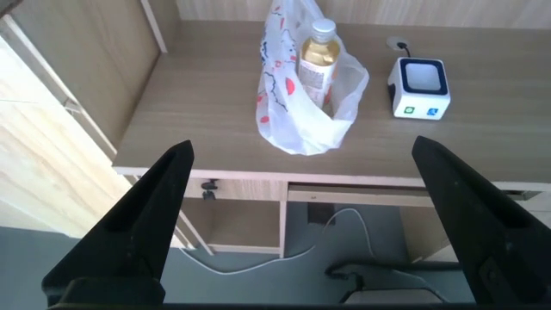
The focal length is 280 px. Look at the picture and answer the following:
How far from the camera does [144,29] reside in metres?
0.634

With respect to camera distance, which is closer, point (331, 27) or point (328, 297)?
point (331, 27)

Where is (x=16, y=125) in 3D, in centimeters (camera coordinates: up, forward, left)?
(6.7, 51.6, 45.5)

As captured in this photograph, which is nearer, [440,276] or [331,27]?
[331,27]

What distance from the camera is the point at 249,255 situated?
113.4 cm

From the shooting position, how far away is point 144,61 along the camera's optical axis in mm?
649

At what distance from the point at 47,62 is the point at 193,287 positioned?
891 mm

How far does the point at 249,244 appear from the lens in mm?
1051

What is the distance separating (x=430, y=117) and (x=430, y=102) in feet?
0.118

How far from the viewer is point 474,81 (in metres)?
0.650

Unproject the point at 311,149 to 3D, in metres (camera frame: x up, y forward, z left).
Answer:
(0.022, 0.498, -0.066)

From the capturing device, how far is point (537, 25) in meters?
0.751

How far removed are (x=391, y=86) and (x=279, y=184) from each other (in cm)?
31.7

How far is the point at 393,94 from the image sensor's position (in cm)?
58.9

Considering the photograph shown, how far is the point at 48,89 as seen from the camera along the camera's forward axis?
1.406 feet

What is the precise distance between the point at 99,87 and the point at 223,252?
799mm

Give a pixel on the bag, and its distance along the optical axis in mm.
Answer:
(301, 95), 452 mm

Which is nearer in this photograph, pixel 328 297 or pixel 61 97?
pixel 61 97
